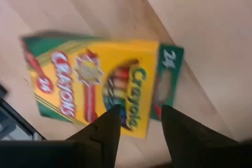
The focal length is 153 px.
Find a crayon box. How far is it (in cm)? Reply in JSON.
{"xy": [98, 85], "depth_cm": 10.9}
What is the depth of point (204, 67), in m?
0.115
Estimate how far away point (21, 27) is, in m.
0.132
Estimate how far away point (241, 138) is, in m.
0.136
